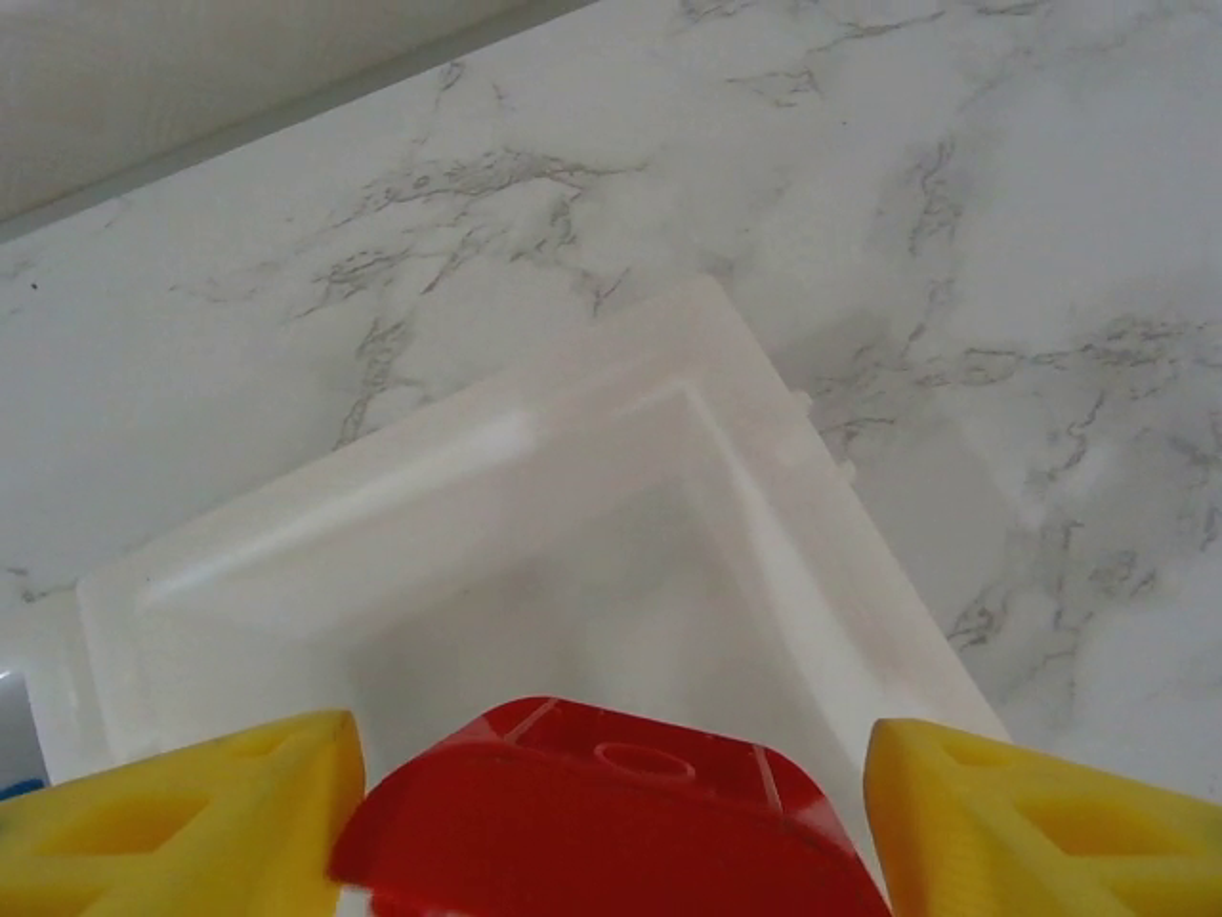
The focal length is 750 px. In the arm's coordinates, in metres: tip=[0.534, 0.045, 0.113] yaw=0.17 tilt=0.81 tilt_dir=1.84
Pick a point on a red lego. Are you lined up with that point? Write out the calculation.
Red lego: at (611, 812)
Spot straight below the gripper: (615, 754)
Offset right in the image ≈ 0.002 m
Offset up in the image ≈ -0.004 m
Image right, in the arm's axes = (cos(yaw), sin(yaw)) = (cos(0.17), sin(0.17)) = (0.986, 0.169)
Image up, in the arm's axes = (-sin(yaw), cos(yaw)) = (-0.169, 0.986)
Move = offset right · image right + offset up · image up = 0.002 · (0.986, 0.169) + (-0.004) · (-0.169, 0.986) = (0.003, -0.004) m
New position = tip + move = (0.534, 0.045) + (0.003, -0.004) = (0.537, 0.041) m
Distance to move = √(0.003² + (-0.004)²) = 0.005 m
Lined up (within 0.02 m)? 0.005 < 0.02, so yes
